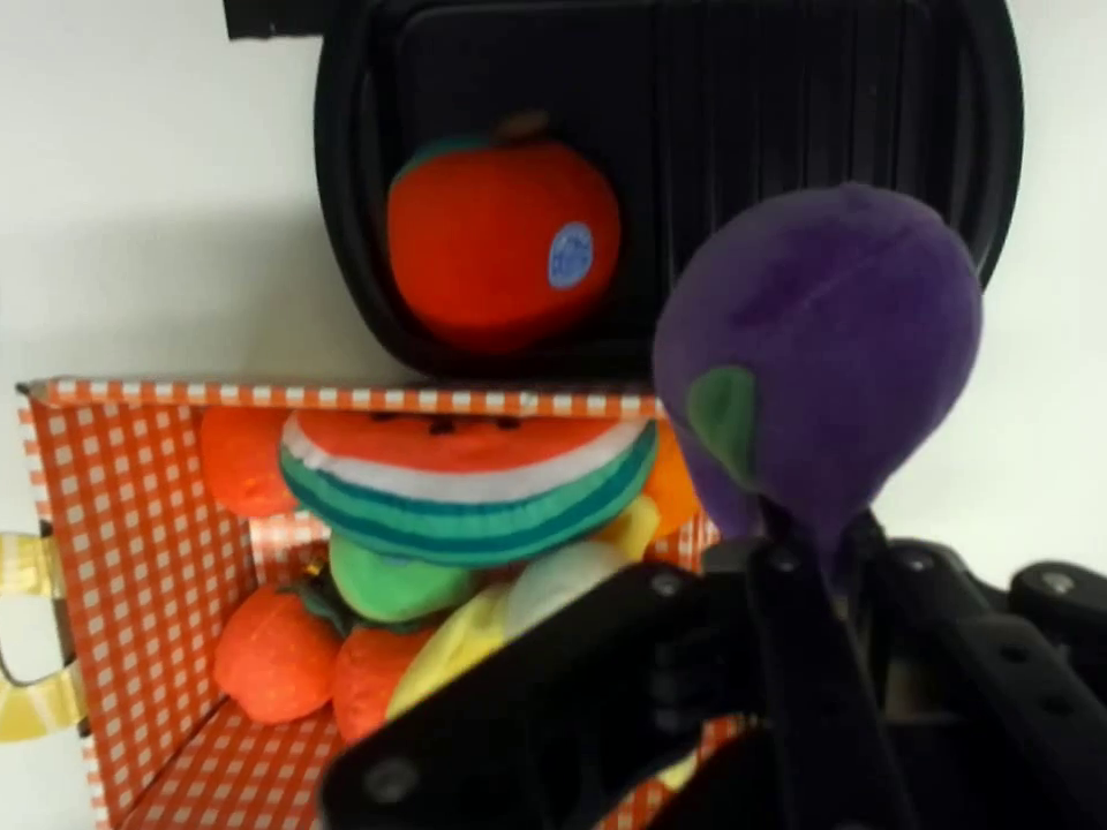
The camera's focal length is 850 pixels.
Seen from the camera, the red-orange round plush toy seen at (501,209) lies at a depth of 27.9 centimeters.
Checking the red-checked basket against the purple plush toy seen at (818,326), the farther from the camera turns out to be the red-checked basket.
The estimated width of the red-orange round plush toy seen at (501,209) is 8.1 centimeters.
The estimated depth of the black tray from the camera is 32.7 centimeters.
